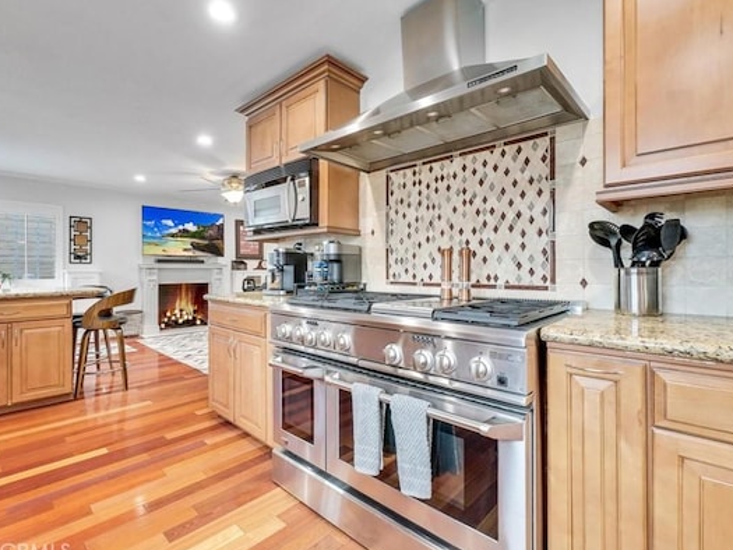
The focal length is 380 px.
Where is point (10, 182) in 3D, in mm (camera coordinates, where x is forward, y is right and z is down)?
(4893, -4888, -1272)

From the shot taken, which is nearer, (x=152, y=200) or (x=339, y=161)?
(x=339, y=161)

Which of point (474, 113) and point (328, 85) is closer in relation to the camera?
point (474, 113)

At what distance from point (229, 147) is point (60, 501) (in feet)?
10.9

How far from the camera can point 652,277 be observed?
147 centimetres

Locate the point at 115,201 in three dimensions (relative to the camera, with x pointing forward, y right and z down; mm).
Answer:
(5816, -4019, -1169)

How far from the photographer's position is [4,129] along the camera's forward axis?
3305 mm

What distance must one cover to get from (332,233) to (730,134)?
1.86 m

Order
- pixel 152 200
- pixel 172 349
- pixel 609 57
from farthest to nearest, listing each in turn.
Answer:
pixel 152 200
pixel 172 349
pixel 609 57

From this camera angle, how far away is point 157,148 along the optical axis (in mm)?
3950

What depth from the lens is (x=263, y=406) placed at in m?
2.13

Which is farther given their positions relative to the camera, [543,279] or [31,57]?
[31,57]

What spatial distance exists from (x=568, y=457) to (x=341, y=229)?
1.68 meters

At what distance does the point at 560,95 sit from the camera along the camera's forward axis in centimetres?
147

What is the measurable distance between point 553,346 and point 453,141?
1.24 m

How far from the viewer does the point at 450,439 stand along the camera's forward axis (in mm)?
1325

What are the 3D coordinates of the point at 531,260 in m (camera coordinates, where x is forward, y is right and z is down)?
(1.84, 0.75, -0.07)

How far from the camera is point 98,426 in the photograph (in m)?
2.52

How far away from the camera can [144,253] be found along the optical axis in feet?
19.9

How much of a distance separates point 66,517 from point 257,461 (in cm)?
87

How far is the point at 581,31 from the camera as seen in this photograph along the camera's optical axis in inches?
68.5

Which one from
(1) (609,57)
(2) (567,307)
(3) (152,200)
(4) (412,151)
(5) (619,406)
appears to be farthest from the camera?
(3) (152,200)

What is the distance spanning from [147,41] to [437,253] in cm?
204
